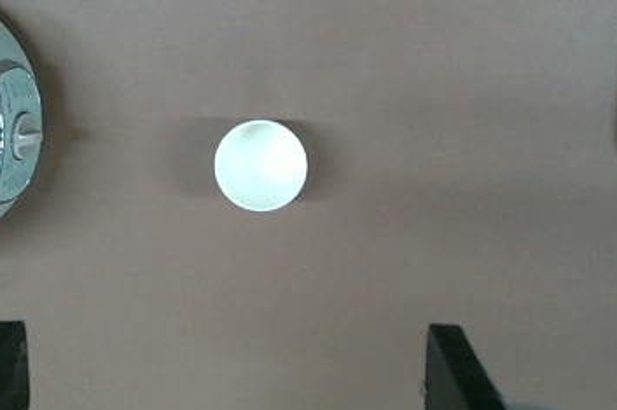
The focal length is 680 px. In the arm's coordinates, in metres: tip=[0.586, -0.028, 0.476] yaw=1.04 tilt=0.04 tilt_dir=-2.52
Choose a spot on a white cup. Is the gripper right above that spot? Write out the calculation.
White cup: pixel (261, 157)
Going straight down, the gripper lands at: (276, 145)
Offset right in the image ~ -0.012 m
Offset up in the image ~ -0.011 m
Image right, in the arm's axes = (cos(yaw), sin(yaw)) = (cos(1.04), sin(1.04)) = (0.506, 0.862)
Image up, in the arm's axes = (-sin(yaw), cos(yaw)) = (-0.862, 0.506)
Move = offset right * image right + offset up * image up = -0.012 * (0.506, 0.862) + (-0.011) * (-0.862, 0.506) = (0.003, -0.016) m
Goal = tip + move = (0.586, -0.028) + (0.003, -0.016) = (0.589, -0.044) m
Length of the move = sqrt(0.003**2 + (-0.016)**2) = 0.016 m
Lined up (within 0.02 m)? 0.016 < 0.02, so yes
